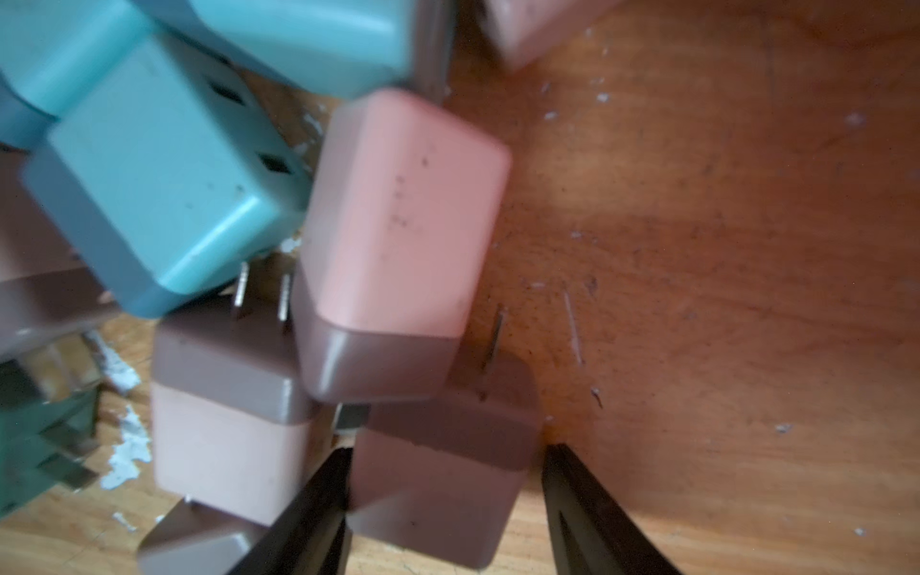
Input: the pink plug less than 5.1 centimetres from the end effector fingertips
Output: yes
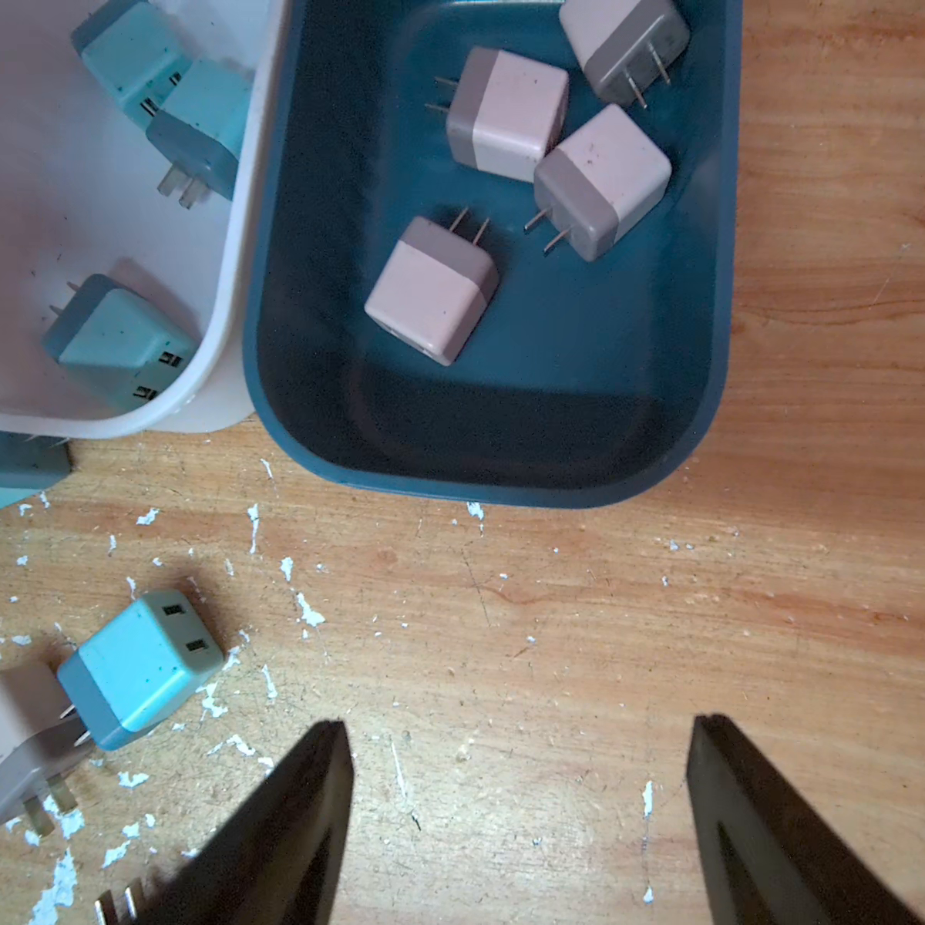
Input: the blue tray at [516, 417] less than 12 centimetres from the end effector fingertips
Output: no
